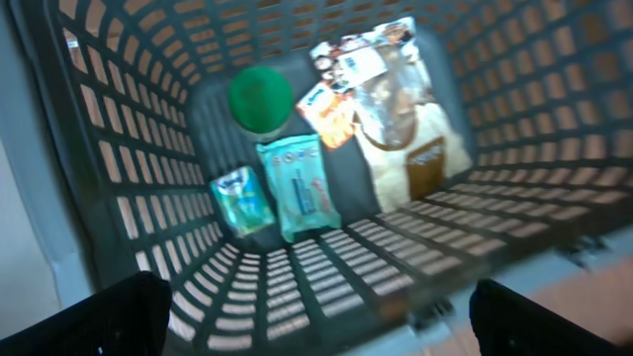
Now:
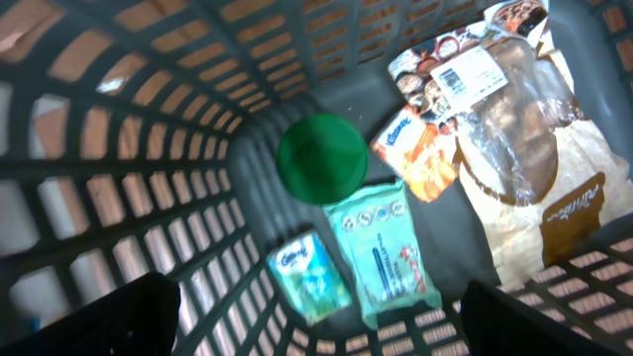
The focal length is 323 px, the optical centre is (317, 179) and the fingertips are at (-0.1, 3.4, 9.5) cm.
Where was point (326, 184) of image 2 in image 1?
[264, 125]
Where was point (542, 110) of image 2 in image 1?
[409, 93]
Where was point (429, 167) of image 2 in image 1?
[335, 123]
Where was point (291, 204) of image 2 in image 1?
[232, 147]
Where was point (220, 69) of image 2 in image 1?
[197, 22]
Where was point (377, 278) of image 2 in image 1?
[294, 199]
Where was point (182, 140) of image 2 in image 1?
[158, 74]
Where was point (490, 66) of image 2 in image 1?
[376, 59]
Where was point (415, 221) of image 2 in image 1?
[324, 161]
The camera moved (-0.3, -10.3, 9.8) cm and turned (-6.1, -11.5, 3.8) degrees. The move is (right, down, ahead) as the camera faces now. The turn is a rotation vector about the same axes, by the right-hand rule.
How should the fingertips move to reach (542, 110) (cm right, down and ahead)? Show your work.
Same point in image 1: (409, 93)
Lens distortion: small
Without the rotation = (409, 93) rotated by (6.1, 11.5, -3.8) degrees = (482, 37)
Shift in y = 37 - 110 = -73 px
Pixels from centre = 37 - 179 = -142 px
Depth = (focal length × move down - pixels from centre × move ahead) / shift = (323 × (-10.3) - (-142) × 9.8) / (-73) = (-3326.9 - (-1391.6)) / (-73) = -1935.3 / (-73) = 26.5 cm
Right of the camera ≈ 18.7 cm
Down from the camera ≈ -5.8 cm
From the fingertips = (right, down, depth) - fingertips = (18.7, -5.8, 26.5) - (-0.1, 3.4, 9.5) = (18.8, -9.2, 17.0) cm
Between the fingers? no
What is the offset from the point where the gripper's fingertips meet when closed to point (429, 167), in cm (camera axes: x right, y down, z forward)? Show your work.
Same point in image 1: (335, 123)
Lens distortion: small
Without the rotation = (335, 123) rotated by (6.1, 11.5, -3.8) degrees = (398, 81)
Shift in y = 81 - 167 = -86 px
Pixels from centre = 81 - 179 = -98 px
Depth = (focal length × move down - pixels from centre × move ahead) / shift = (323 × (-10.3) - (-98) × 9.8) / (-86) = (-3326.9 - (-960.4)) / (-86) = -2366.5 / (-86) = 27.5 cm
Right of the camera = (x - centre x) × depth / focal length = (429 - 317) × 27.5 / 323 = 9.5 cm
Down from the camera = (y - centre y) × depth / focal length = (167 - 179) × 27.5 / 323 = -1.0 cm
From the fingertips = (right, down, depth) - fingertips = (9.5, -1.0, 27.5) - (-0.1, 3.4, 9.5) = (9.6, -4.4, 18.0) cm
Between the fingers? no
